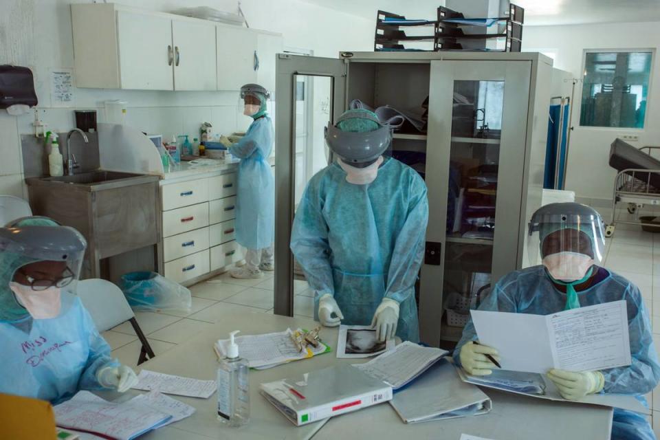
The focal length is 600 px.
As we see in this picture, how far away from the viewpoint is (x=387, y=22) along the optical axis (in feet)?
9.45

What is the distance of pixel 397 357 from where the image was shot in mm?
1809

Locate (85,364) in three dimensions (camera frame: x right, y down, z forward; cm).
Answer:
(-67, 40, 167)

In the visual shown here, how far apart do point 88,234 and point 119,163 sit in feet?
2.59

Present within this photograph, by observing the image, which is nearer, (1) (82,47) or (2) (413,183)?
(2) (413,183)

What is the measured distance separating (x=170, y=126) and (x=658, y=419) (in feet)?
12.9

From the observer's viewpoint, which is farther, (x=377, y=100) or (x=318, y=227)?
(x=377, y=100)

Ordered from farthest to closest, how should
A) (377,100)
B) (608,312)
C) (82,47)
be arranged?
(82,47), (377,100), (608,312)

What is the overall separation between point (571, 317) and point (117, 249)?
10.1 feet

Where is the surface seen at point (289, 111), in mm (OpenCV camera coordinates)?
(-169, -456, 2547)

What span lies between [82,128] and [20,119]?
17.4 inches

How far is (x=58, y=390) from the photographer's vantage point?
5.23 ft

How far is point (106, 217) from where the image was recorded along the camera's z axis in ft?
12.4

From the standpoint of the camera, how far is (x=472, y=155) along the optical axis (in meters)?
2.84

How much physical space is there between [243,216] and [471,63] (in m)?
2.69

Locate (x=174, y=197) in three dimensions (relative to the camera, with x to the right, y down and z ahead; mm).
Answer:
(-1120, -161, 4352)

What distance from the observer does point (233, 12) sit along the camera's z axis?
5.46 m

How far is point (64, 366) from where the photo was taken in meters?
1.60

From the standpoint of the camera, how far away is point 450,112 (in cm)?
270

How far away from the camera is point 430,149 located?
109 inches

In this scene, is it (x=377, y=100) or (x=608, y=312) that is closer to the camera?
(x=608, y=312)

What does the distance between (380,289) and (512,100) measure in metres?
1.03

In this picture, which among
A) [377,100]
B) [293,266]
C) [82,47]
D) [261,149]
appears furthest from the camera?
[261,149]
